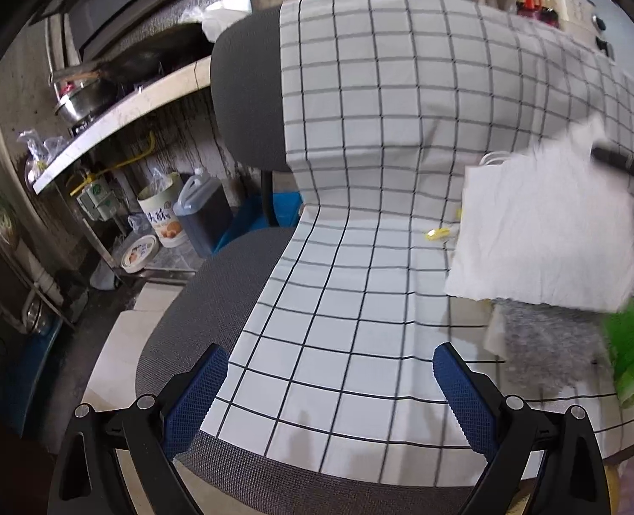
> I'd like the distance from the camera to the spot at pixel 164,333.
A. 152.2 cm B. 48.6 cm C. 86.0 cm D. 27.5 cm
D. 27.5 cm
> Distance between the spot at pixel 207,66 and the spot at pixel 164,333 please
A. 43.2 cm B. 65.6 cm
A. 43.2 cm
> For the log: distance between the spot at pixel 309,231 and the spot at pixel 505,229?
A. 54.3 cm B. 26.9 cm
B. 26.9 cm
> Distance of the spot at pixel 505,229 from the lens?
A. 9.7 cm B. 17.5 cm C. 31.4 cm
B. 17.5 cm
